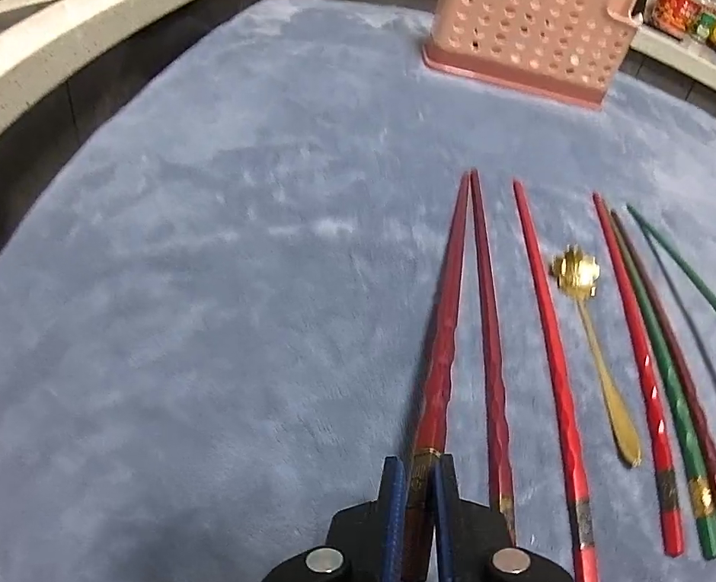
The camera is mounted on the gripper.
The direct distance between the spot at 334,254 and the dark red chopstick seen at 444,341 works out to 7.1 cm.
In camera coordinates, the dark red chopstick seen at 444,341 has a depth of 19.2 cm.
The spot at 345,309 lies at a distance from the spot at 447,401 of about 6.3 cm.
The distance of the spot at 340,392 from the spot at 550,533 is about 9.9 cm.
